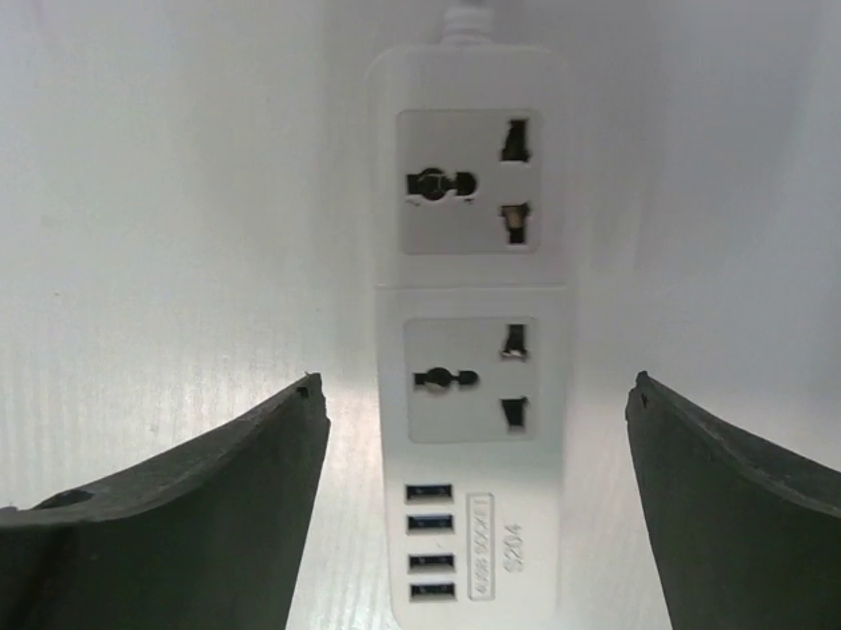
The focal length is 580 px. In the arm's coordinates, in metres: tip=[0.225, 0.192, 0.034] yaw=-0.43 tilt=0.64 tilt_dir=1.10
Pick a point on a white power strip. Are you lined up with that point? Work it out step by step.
White power strip: pixel (473, 99)
Going straight down, the gripper lands at: (477, 385)
Offset right in the image ≈ -0.001 m
Offset up in the image ≈ 0.070 m
Image right, in the arm's axes = (cos(yaw), sin(yaw)) = (cos(-0.43), sin(-0.43)) = (0.909, -0.417)
Image up, in the arm's axes = (-sin(yaw), cos(yaw)) = (0.417, 0.909)
Move = offset right × image right + offset up × image up = -0.001 × (0.909, -0.417) + 0.070 × (0.417, 0.909) = (0.028, 0.064) m
New position = tip + move = (0.225, 0.192) + (0.028, 0.064) = (0.253, 0.256) m
Length of the move = √(0.028² + 0.064²) = 0.070 m
Lined up (within 0.02 m)? 0.070 ≥ 0.02, so no
